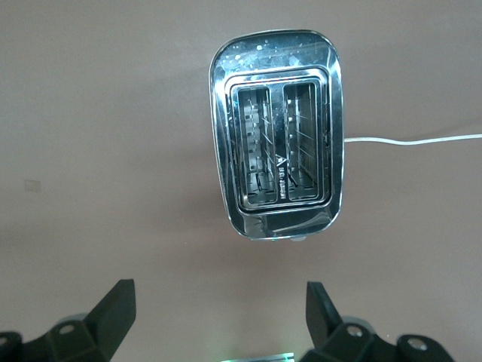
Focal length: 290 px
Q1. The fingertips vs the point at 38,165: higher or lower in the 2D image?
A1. Lower.

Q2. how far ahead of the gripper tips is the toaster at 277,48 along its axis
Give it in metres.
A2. 0.173 m.

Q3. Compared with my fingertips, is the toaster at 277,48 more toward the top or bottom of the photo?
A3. Top.

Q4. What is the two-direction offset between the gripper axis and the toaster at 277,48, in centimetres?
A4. Right: 5.0 cm, up: 18.6 cm.

